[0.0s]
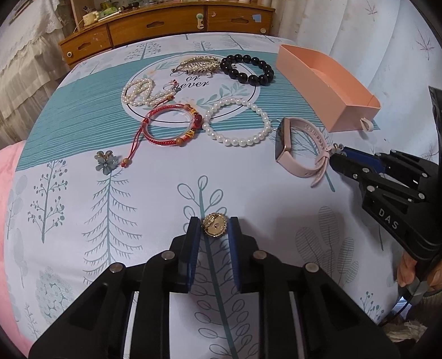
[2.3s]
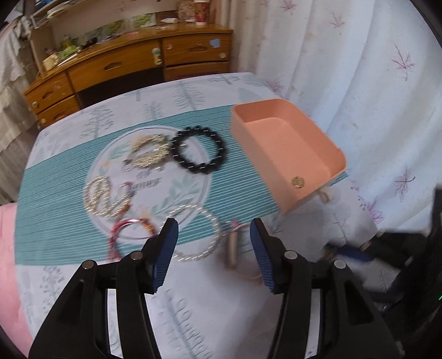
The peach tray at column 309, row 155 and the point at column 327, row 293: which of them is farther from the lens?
My answer is the peach tray at column 309, row 155.
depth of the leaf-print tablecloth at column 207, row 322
About 0.144 metres.
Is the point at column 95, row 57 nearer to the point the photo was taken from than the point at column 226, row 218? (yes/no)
No.
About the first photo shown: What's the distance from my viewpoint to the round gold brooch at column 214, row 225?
The round gold brooch at column 214, row 225 sits about 0.130 metres away.
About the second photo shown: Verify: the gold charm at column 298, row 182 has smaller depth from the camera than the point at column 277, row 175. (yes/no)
No.
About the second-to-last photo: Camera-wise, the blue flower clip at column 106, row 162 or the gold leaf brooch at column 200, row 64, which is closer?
The blue flower clip is the nearer one.
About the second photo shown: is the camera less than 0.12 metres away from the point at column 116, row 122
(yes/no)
No.
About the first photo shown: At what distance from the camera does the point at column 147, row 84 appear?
Maybe 0.212 metres.
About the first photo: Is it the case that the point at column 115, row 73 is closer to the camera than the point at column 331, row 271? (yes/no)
No.
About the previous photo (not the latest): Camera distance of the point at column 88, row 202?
It's 0.130 metres away.
